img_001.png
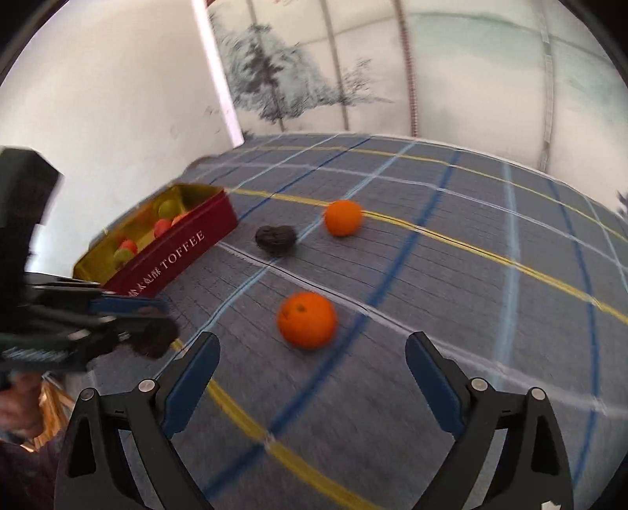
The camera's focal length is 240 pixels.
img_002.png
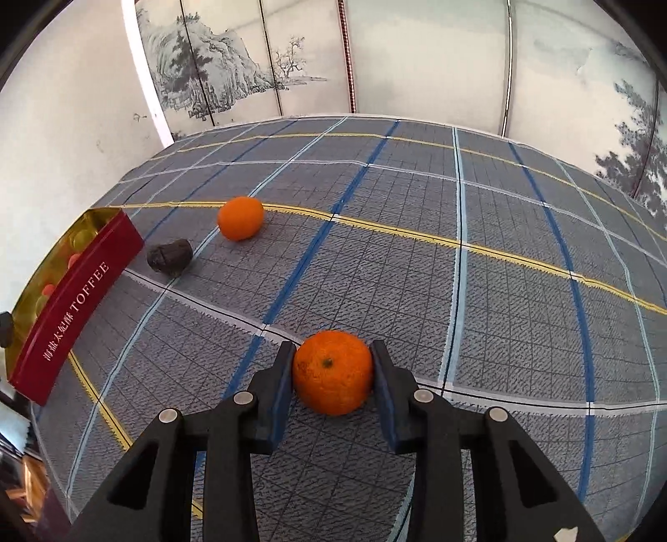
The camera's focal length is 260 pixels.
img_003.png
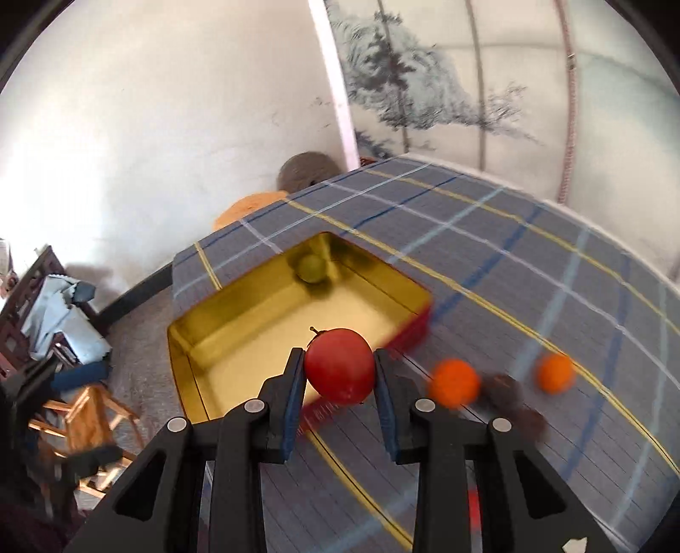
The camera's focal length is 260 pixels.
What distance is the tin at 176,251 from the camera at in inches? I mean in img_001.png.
About 9.2 inches

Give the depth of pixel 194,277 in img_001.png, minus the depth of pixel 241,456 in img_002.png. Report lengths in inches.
7.1 inches

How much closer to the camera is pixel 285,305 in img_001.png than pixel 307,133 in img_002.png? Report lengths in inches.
8.9 inches

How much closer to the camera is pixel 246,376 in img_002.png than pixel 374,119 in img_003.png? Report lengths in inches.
49.1 inches

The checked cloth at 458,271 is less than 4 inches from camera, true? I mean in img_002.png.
No

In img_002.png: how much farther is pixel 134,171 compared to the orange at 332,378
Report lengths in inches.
About 15.6 inches

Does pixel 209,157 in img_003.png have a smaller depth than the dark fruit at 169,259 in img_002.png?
No

